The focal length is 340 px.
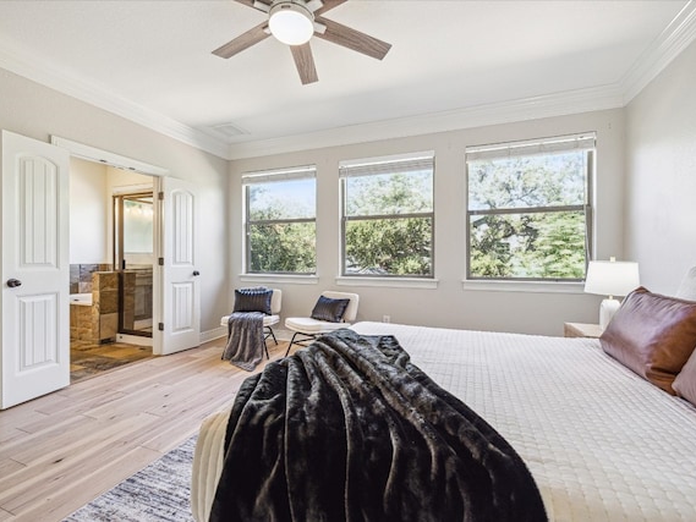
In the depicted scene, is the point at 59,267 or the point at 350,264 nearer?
the point at 59,267

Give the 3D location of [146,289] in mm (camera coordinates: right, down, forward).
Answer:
(-2812, 391, 4748)

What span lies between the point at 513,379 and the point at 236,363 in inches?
116

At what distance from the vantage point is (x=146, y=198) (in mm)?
4994

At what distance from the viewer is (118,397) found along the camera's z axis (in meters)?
2.72

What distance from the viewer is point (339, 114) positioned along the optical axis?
12.3 ft

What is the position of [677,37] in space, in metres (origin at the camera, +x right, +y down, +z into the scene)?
(2.23, -1.52, 2.30)

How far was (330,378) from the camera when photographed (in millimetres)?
1184

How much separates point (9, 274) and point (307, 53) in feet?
8.85

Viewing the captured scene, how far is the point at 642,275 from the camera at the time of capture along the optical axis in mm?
2831

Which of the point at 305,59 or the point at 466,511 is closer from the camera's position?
the point at 466,511

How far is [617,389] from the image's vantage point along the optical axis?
1.23 m

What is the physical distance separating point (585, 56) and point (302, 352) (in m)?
3.09

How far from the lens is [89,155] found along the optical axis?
319 centimetres

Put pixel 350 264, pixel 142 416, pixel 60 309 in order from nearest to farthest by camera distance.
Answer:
pixel 142 416, pixel 60 309, pixel 350 264

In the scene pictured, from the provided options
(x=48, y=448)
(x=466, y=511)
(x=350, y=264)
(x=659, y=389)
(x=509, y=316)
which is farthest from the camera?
(x=350, y=264)

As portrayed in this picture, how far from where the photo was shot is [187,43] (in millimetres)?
2490

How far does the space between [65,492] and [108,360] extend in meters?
2.47

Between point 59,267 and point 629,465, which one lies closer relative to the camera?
point 629,465

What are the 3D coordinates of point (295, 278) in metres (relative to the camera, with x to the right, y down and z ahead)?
(-0.68, 0.22, 4.42)

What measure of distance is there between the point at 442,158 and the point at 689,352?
9.45 ft

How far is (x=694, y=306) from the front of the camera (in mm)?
1294

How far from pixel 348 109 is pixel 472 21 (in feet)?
5.22
